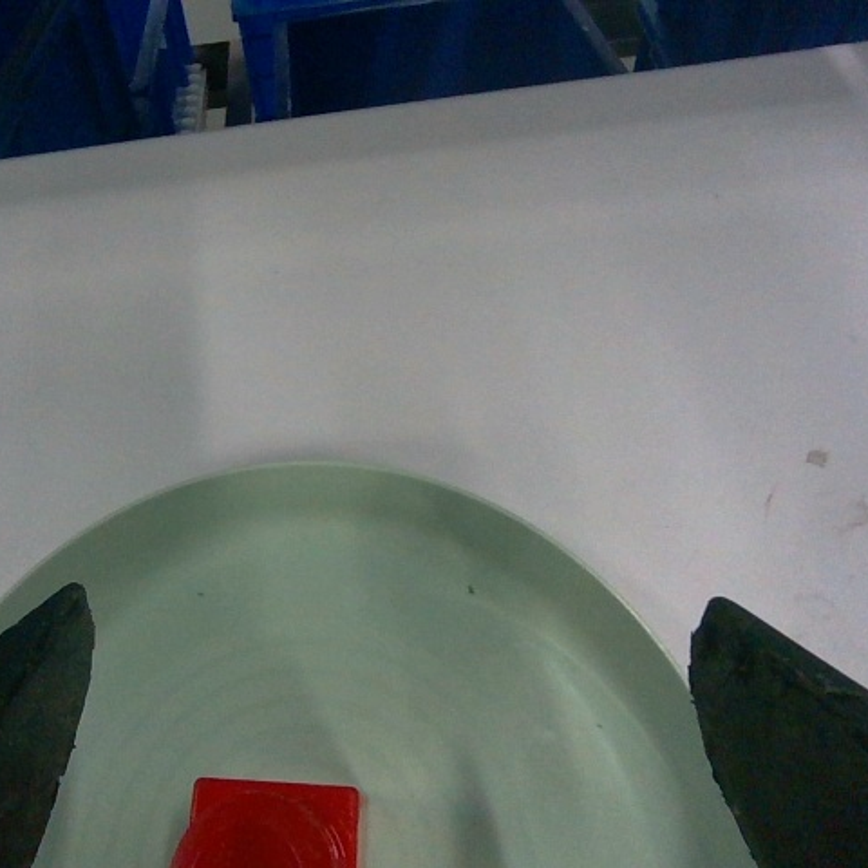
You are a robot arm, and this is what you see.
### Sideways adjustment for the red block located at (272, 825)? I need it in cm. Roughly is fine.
left by 2

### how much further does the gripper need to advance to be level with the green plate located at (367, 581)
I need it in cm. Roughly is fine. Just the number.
7

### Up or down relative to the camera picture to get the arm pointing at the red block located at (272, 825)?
down

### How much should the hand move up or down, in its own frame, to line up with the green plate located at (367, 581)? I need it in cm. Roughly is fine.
down by 5

